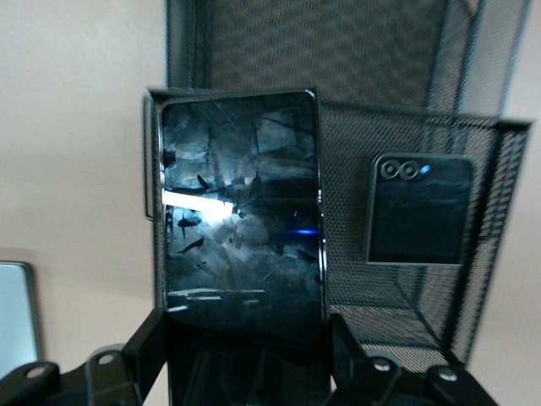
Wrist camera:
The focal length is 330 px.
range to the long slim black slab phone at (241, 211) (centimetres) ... 14.0
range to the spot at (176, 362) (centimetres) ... 14.4
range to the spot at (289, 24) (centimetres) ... 32.8
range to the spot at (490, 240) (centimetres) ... 23.9
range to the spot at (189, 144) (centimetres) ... 14.0
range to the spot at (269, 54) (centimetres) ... 33.5
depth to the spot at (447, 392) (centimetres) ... 9.4
